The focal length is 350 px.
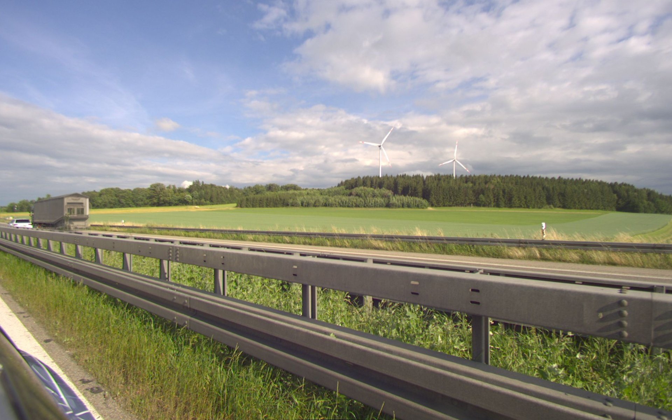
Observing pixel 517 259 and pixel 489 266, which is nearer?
pixel 489 266

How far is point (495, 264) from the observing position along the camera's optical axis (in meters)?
11.8

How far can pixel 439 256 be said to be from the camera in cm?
1456

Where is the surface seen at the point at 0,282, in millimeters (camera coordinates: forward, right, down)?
(8120, -7688, 1660)

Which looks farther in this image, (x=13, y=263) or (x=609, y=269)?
(x=609, y=269)

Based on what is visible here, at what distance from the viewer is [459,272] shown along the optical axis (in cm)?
1020

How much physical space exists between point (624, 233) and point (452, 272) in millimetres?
7367

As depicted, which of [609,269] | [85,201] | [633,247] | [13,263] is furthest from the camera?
[85,201]

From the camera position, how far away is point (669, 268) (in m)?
10.8

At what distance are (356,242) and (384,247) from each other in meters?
1.97

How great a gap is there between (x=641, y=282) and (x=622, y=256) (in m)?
4.20

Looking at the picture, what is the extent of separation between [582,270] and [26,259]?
48.6 feet

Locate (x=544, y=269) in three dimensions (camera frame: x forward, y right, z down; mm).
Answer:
(10380, 6335, 1762)

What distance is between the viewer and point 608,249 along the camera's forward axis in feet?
39.6

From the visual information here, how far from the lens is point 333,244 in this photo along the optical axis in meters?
20.0

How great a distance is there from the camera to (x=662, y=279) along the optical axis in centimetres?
865

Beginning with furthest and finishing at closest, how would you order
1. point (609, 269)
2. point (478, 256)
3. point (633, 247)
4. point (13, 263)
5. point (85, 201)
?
point (85, 201) → point (478, 256) → point (633, 247) → point (609, 269) → point (13, 263)

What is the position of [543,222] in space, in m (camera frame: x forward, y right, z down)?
(13.32, 8.11, 0.52)

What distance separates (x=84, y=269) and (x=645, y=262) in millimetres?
15185

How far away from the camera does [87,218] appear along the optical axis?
1623 inches

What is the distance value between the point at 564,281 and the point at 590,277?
997 mm

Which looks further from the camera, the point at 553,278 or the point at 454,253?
the point at 454,253

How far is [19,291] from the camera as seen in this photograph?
22.7 ft
